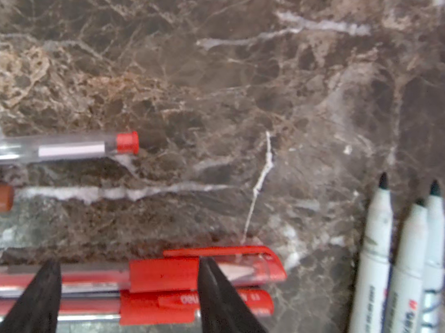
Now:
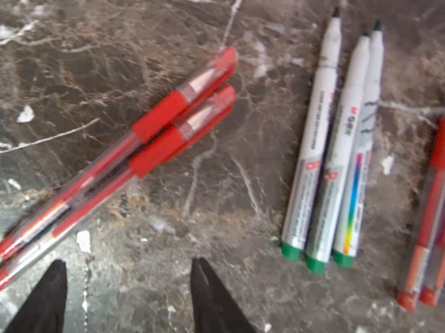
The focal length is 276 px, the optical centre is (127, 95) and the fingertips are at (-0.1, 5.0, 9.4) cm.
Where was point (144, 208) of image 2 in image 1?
out of view
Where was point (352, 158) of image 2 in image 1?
out of view
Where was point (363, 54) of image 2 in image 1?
[420, 231]
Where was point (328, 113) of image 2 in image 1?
[381, 315]
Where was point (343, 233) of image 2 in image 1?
out of view
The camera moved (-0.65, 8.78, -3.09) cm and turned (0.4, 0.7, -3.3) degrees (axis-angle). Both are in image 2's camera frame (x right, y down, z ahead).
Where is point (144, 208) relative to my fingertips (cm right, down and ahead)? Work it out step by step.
In image 1: out of view, so can't triangulate
Depth ≈ 14.8 cm
Right of the camera ≈ 0.9 cm
Down from the camera ≈ 5.7 cm
Offset = (right, down, depth) - fingertips = (0.9, 5.7, 14.8) - (-0.1, 5.0, 9.4) = (1.0, 0.7, 5.4) cm
Would the fingertips close on that exact spot? no
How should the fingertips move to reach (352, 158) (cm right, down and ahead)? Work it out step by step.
In image 1: out of view, so can't triangulate
Depth ≈ 15.7 cm
Right of the camera ≈ 12.8 cm
Down from the camera ≈ 3.4 cm
Offset = (right, down, depth) - fingertips = (12.8, 3.4, 15.7) - (-0.1, 5.0, 9.4) = (12.9, -1.6, 6.3) cm
Would the fingertips close on that exact spot? no
